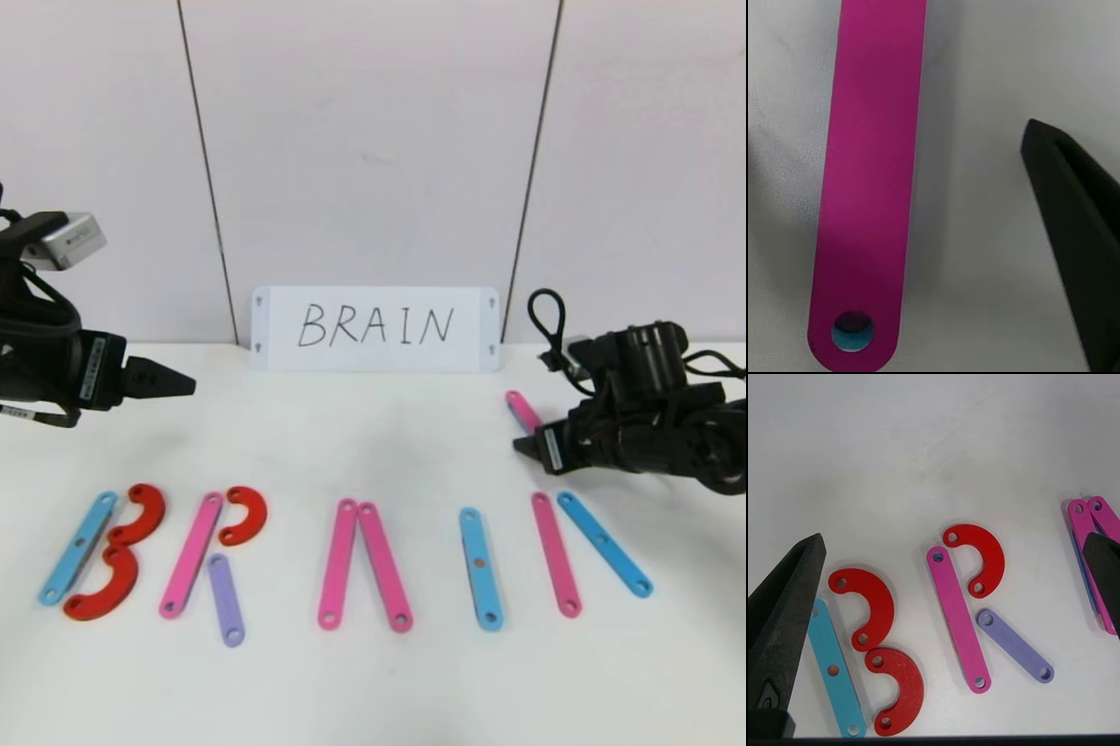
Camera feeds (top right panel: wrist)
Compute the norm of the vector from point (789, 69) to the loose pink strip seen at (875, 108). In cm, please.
About 3.1 cm.
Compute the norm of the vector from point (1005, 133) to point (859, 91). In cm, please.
About 4.2 cm.
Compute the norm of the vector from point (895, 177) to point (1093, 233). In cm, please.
About 4.0 cm.
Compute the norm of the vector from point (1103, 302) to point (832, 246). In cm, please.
About 5.2 cm.
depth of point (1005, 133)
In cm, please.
About 13.6 cm.
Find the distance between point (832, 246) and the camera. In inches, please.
About 4.3 in.
